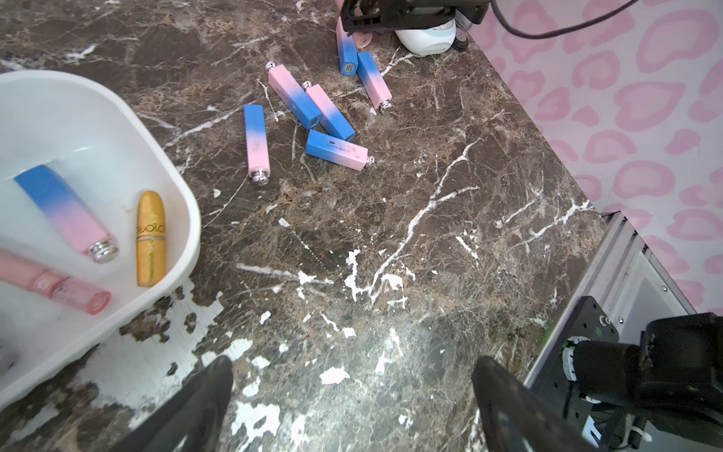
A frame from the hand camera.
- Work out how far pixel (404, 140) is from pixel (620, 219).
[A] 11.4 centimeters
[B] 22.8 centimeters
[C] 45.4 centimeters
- C
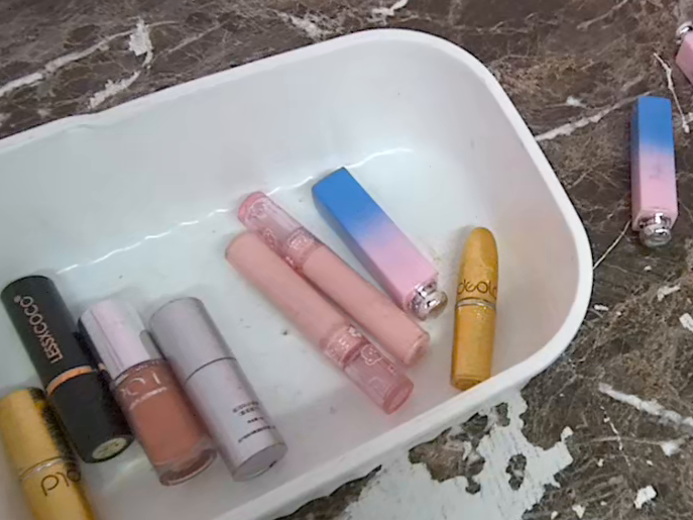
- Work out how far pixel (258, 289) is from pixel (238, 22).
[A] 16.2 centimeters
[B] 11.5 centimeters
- A
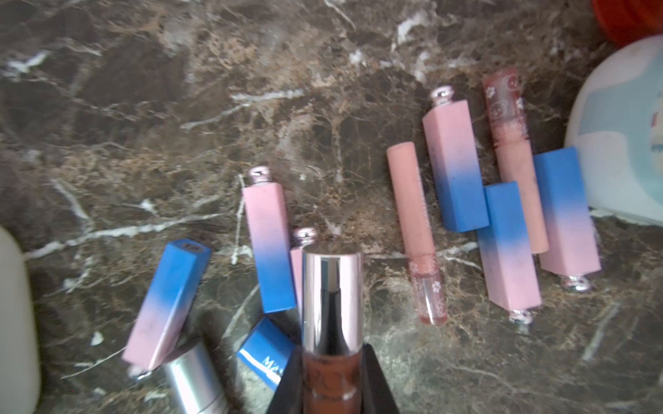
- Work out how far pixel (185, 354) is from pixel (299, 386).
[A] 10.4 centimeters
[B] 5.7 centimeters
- A
